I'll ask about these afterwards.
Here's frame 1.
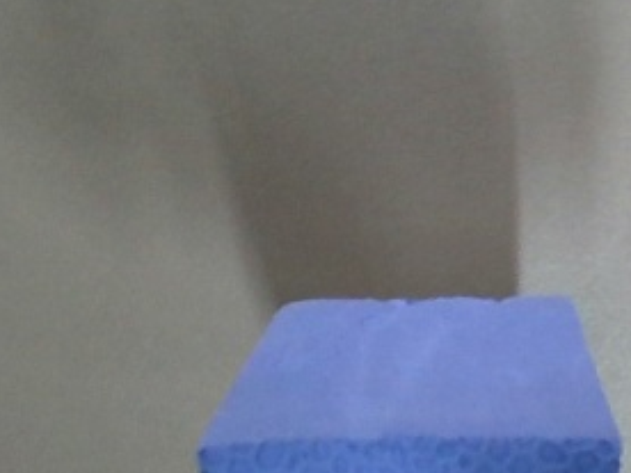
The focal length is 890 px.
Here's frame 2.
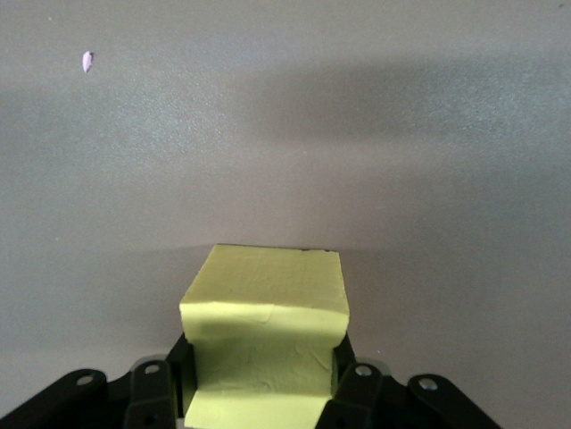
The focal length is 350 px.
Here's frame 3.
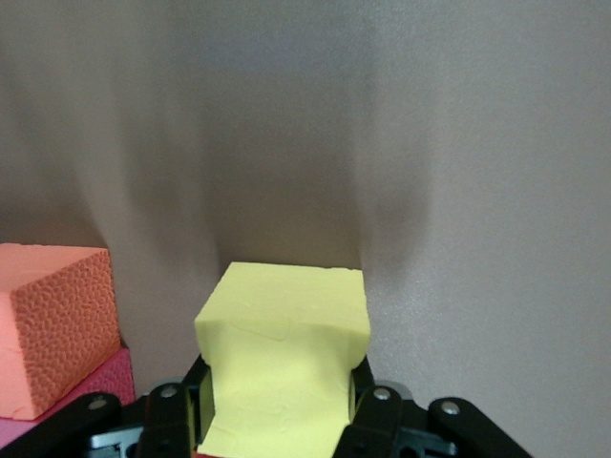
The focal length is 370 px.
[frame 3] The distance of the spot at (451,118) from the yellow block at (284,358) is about 12.1 centimeters.
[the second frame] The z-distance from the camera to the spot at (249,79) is 15.9 centimeters.
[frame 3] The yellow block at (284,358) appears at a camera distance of 13.0 centimeters.
